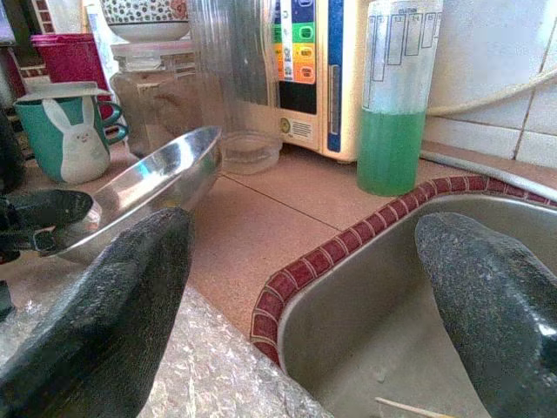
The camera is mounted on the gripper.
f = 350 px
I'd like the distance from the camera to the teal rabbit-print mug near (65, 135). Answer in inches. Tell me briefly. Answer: The depth is 15.1 inches.
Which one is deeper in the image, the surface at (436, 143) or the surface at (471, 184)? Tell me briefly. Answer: Probably the surface at (436, 143).
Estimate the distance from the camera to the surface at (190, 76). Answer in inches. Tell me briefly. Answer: Its depth is about 15.9 inches.
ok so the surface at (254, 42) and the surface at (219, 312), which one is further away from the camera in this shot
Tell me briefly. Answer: The surface at (254, 42) is more distant.
